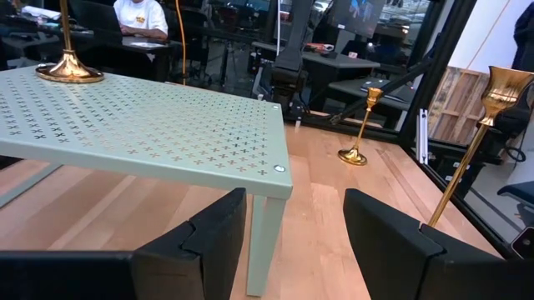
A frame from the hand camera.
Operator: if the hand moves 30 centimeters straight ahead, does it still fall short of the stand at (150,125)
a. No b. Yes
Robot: a
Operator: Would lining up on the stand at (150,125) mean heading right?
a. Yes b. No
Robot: b
